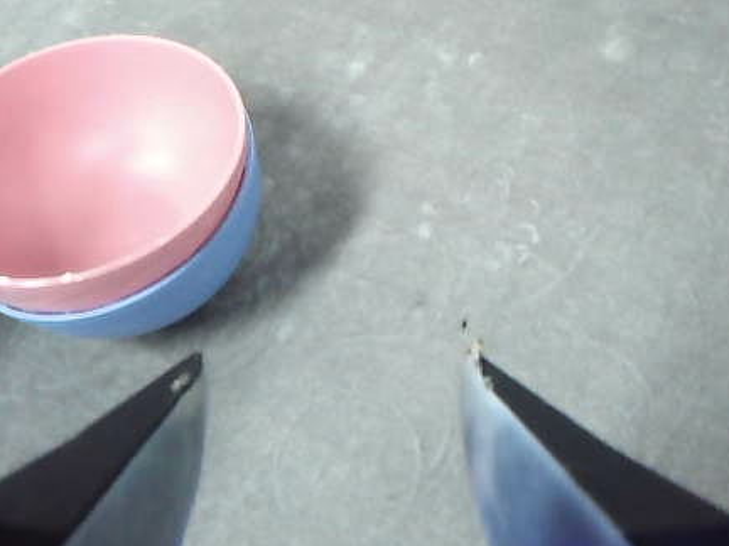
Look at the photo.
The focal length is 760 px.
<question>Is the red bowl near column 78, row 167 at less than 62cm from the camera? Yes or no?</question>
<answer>Yes</answer>
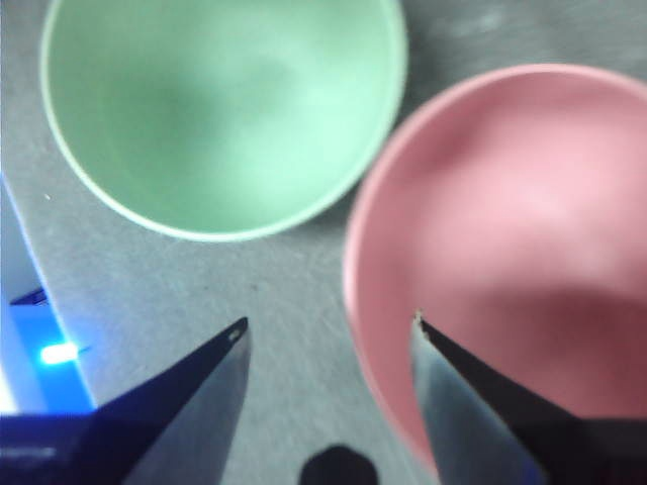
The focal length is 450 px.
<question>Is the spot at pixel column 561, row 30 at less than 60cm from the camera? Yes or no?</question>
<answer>Yes</answer>
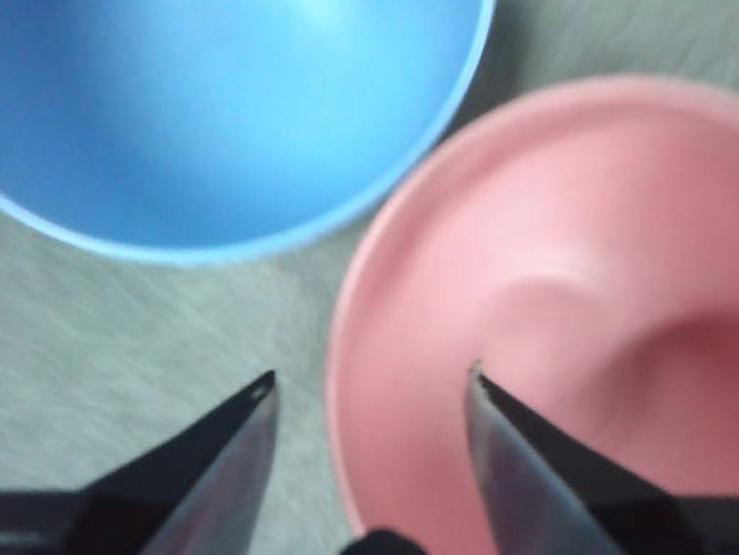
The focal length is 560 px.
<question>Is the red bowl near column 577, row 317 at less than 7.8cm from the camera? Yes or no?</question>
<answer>No</answer>
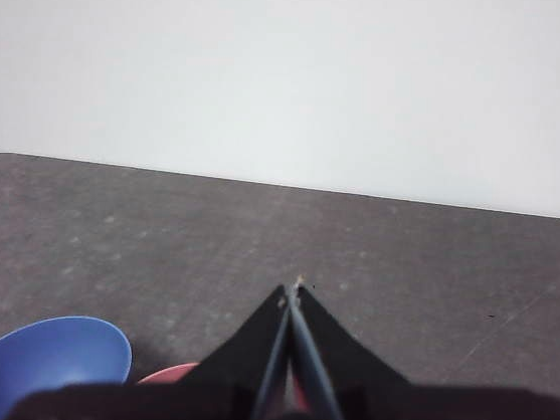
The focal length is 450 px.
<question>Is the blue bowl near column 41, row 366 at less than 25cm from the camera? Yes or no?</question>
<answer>No</answer>
